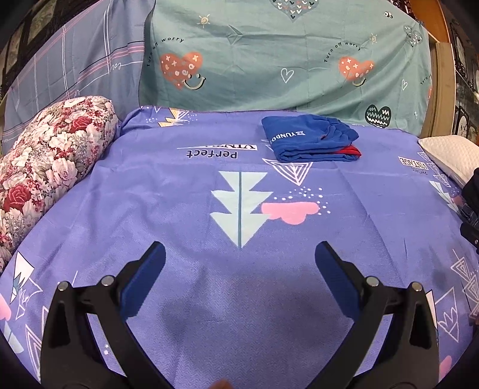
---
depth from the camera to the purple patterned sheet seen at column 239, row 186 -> about 31.6 cm
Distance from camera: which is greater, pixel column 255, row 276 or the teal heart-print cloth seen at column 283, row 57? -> the teal heart-print cloth seen at column 283, row 57
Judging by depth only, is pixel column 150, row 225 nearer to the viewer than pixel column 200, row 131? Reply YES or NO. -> YES
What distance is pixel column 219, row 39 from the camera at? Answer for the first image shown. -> about 41.9 cm
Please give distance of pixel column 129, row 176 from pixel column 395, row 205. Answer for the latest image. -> about 53.9 cm
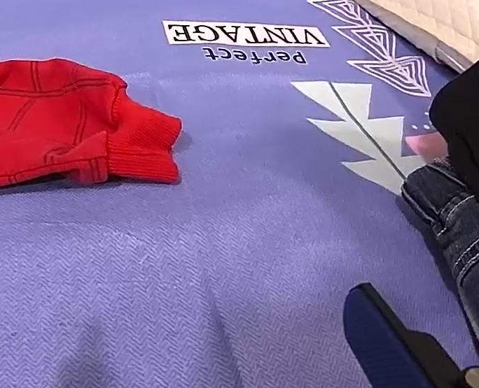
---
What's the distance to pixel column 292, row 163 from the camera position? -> about 29.1 cm
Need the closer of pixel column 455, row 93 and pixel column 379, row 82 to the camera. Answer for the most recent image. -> pixel column 455, row 93
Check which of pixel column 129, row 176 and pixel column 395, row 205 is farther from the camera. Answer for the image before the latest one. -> pixel column 129, row 176
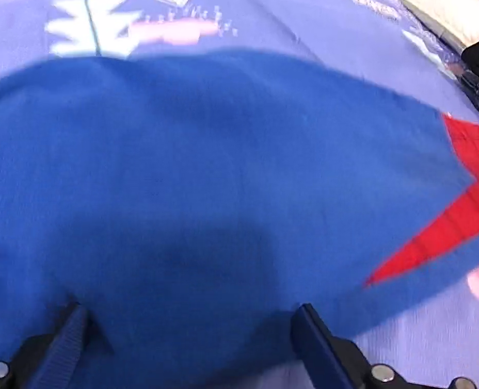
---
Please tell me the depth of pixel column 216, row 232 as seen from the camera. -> about 13.0 cm
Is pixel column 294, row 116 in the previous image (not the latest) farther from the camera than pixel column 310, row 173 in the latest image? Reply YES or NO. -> YES
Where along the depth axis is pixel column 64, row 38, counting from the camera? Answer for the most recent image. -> about 23.0 cm
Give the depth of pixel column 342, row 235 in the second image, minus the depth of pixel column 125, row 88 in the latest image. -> 9.8 cm
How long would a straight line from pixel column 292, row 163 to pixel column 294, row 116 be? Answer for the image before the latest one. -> about 6.2 cm
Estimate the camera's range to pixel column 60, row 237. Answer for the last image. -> about 10.6 cm
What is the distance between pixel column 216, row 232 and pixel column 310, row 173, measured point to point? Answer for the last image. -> about 6.1 cm
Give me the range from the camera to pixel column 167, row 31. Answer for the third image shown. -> about 26.8 cm
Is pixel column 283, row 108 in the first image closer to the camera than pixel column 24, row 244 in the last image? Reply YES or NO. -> NO
